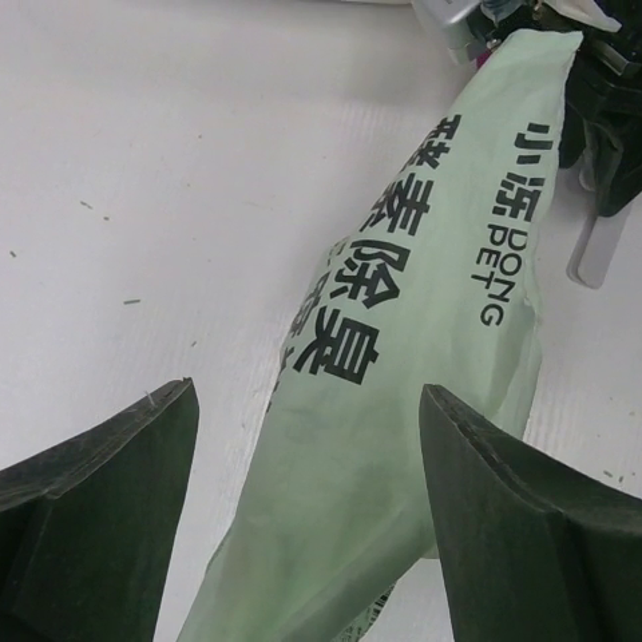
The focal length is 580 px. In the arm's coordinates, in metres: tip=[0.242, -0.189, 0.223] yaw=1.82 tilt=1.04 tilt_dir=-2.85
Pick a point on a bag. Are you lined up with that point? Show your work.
Bag: pixel (420, 310)
Spot straight below the gripper: (317, 394)
Gap right in the image ≈ 0.030 m
Gap up in the image ≈ 0.025 m
Image right, in the arm's axes = (cos(yaw), sin(yaw)) = (cos(1.82), sin(1.82)) = (-0.247, 0.969)
Image up, in the arm's axes = (-sin(yaw), cos(yaw)) = (-0.969, -0.247)
Move = gap right * image right + gap up * image up = 0.030 * (-0.247, 0.969) + 0.025 * (-0.969, -0.247) = (-0.032, 0.023) m
Goal = tip + move = (0.242, -0.189) + (-0.032, 0.023) = (0.210, -0.166) m
Length of the move = sqrt((-0.032)^2 + 0.023^2) = 0.039 m
Lined up (within 0.02 m)? 0.039 >= 0.02, so no
